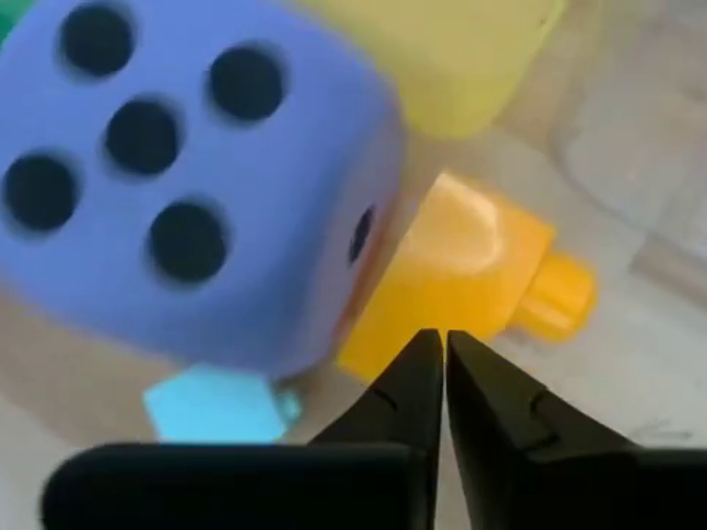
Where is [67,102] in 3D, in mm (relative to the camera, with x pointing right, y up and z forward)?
(-57, 33, 102)

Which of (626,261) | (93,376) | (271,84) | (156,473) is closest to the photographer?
(156,473)

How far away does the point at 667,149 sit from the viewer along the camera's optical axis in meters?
0.15

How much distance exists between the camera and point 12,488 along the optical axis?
0.601ft

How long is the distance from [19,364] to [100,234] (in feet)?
0.40

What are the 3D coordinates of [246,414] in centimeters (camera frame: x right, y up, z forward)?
(-3.3, -4.7, 15.5)

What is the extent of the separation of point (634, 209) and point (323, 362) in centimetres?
11.9

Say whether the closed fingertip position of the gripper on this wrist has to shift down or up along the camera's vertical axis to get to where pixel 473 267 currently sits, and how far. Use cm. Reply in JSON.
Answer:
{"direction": "up", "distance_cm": 1.9}

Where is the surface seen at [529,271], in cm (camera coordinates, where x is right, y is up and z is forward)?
(4.9, -0.2, 12.9)

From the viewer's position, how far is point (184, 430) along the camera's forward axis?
0.517 ft

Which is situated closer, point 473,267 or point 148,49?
point 148,49

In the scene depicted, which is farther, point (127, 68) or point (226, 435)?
point (226, 435)

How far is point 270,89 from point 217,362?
0.06 metres

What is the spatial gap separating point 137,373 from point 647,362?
0.579 feet

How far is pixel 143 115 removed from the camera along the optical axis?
0.324 ft

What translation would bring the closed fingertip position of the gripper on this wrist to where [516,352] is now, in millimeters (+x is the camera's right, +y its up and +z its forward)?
(33, -10, 49)

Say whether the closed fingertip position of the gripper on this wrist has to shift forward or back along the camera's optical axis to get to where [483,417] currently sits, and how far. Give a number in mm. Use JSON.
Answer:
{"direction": "back", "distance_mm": 35}

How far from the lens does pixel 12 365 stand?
188mm

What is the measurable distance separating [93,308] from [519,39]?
0.515 ft

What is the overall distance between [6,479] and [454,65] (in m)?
0.22

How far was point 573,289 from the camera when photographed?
0.434 ft

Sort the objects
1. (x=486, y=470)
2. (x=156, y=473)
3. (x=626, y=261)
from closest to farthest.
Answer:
(x=156, y=473), (x=486, y=470), (x=626, y=261)

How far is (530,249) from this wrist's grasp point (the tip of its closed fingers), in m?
0.04

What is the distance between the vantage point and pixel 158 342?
97mm

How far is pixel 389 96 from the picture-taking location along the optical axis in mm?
108

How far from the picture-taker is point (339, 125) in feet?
0.31

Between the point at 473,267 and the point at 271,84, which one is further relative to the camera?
the point at 473,267
